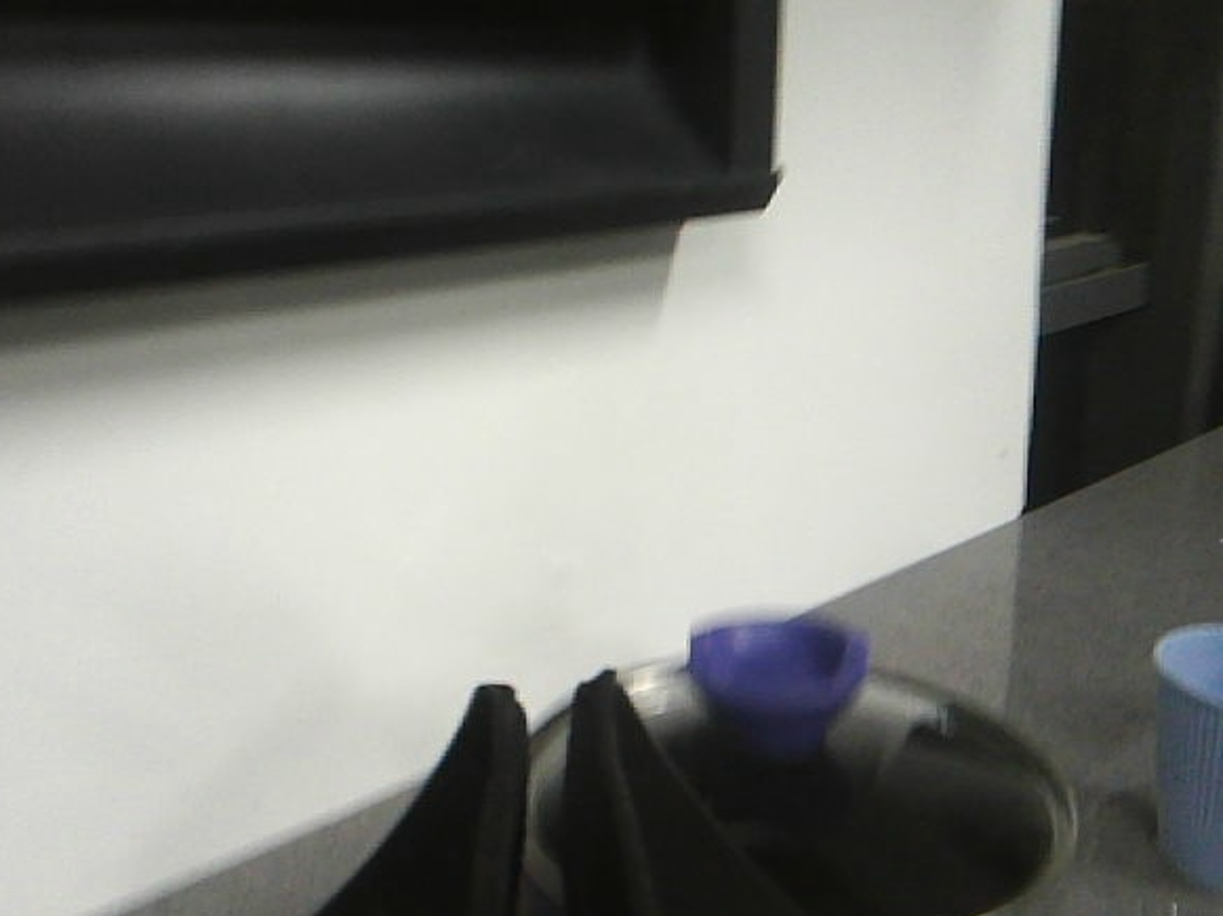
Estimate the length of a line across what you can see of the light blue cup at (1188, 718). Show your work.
Actual span ≈ 11.5 cm
Edges: (1188, 626), (1188, 877)
Apparent span = 877 - 626 = 251 px
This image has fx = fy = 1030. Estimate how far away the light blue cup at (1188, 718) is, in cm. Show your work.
Depth = focal length × actual span / apparent span = 1030 × 11.5 / 251 = 47.2 cm
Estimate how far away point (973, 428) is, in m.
0.833
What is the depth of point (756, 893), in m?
0.068
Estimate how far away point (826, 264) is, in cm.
67.9
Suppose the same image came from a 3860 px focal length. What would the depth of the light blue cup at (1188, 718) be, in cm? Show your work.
Depth = focal length × actual span / apparent span = 3860 × 11.5 / 251 = 176.9 cm
